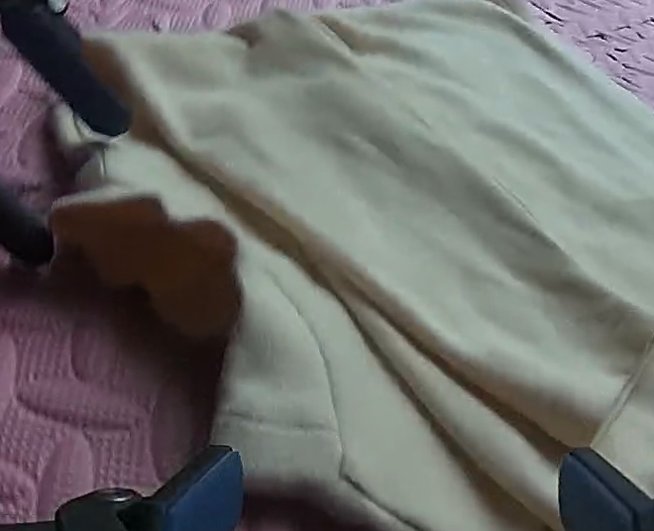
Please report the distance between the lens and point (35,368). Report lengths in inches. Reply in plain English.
The depth of point (35,368) is 7.6 in.
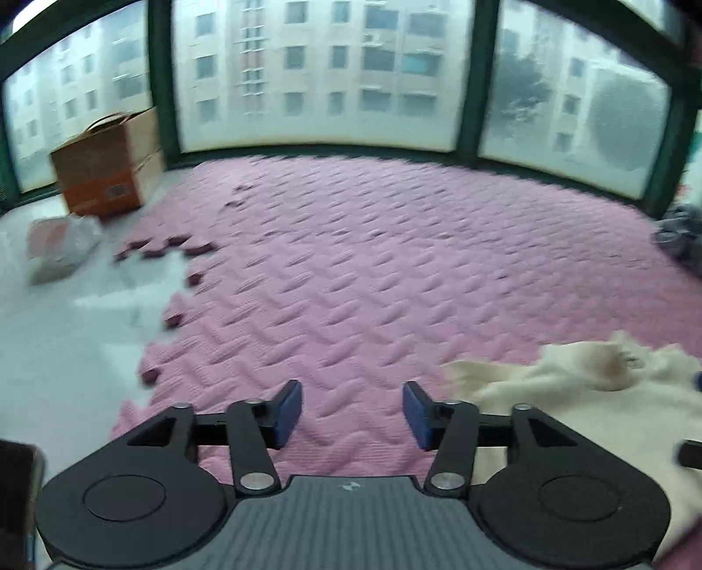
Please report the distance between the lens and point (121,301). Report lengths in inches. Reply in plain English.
The depth of point (121,301) is 10.3 in.
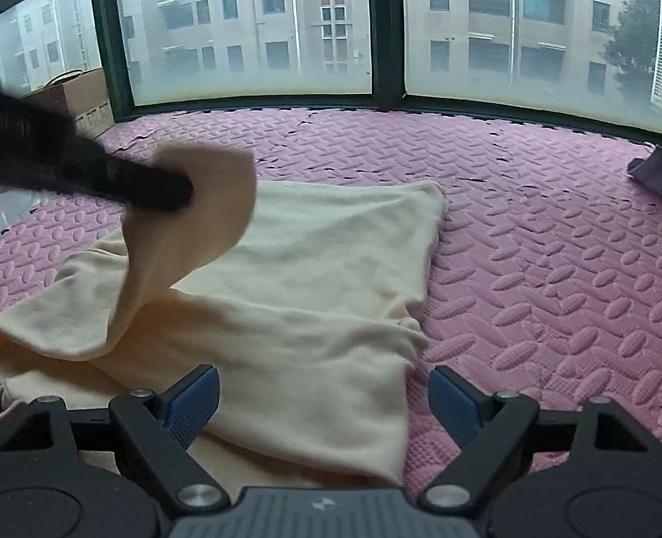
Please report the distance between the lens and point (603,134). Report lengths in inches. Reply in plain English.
The depth of point (603,134) is 23.7 in.
